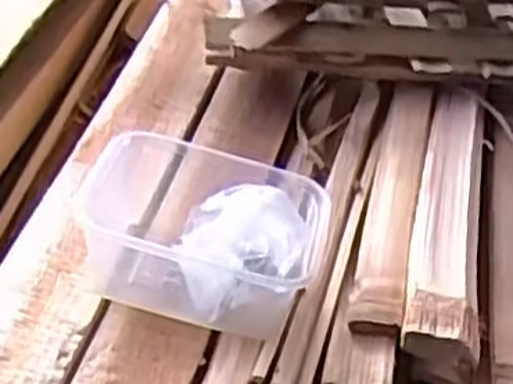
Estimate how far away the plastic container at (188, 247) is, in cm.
42.2
